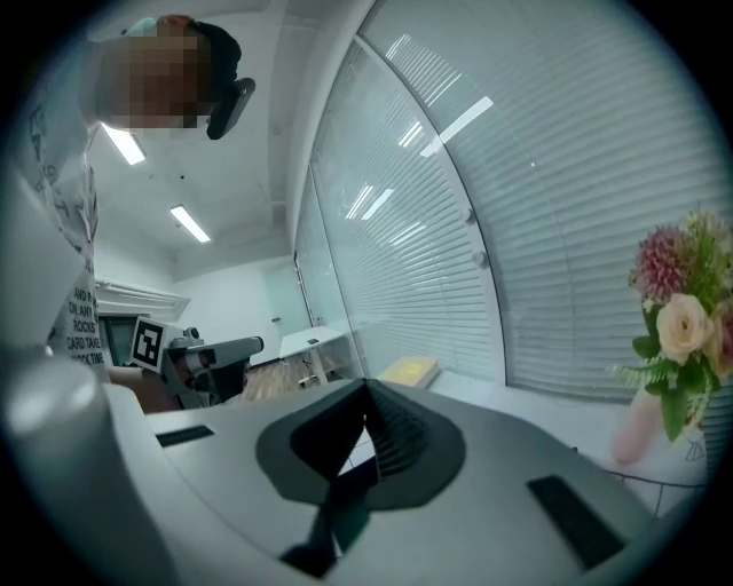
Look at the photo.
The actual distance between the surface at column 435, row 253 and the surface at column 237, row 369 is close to 0.55 m.
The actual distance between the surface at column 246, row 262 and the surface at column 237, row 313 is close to 1.29 m.
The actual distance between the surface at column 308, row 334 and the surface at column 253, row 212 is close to 3.09 m.
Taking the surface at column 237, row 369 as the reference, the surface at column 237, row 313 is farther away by 3.48 m.
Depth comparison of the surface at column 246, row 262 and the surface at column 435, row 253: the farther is the surface at column 246, row 262.
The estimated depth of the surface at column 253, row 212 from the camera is 3.17 m.
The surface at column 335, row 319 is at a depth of 1.78 m.
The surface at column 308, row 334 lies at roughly 2.11 m from the camera.
